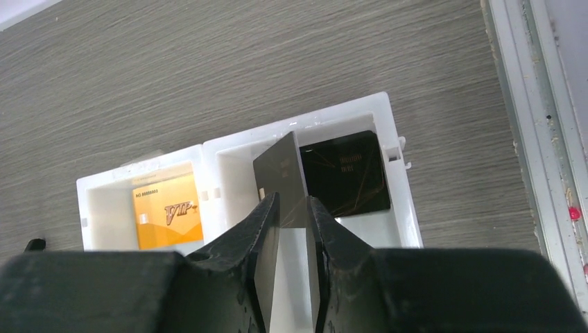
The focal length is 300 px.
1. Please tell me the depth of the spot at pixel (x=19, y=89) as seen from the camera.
Maybe 38.4 cm.
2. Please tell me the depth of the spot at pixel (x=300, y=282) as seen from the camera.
Maybe 25.2 cm.
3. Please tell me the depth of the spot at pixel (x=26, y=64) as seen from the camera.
Maybe 38.2 cm.
